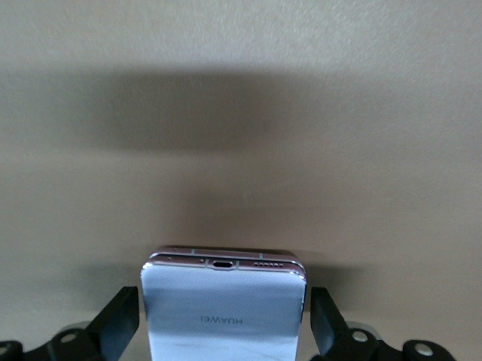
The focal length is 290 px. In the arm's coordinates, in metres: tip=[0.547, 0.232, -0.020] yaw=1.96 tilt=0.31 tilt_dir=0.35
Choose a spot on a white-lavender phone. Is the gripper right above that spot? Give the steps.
White-lavender phone: pixel (224, 304)
Where the gripper would land: (225, 293)
Error right in the picture ~ 0.002 m
Error up in the picture ~ 0.020 m, ignoring height (the point only appears below the landing spot because of the viewpoint)
Picture right, in the arm's axes = (cos(yaw), sin(yaw)) = (cos(1.96), sin(1.96)) = (-0.379, 0.925)
Picture up, in the arm's axes = (-sin(yaw), cos(yaw)) = (-0.925, -0.379)
Move = error right * picture right + error up * picture up = 0.002 * (-0.379, 0.925) + 0.020 * (-0.925, -0.379) = (-0.019, -0.006) m
Goal = tip + move = (0.547, 0.232) + (-0.019, -0.006) = (0.528, 0.226) m
Length of the move = sqrt((-0.019)**2 + (-0.006)**2) = 0.01992 m
Lined up (within 0.02 m)? 0.01992 < 0.02, so yes
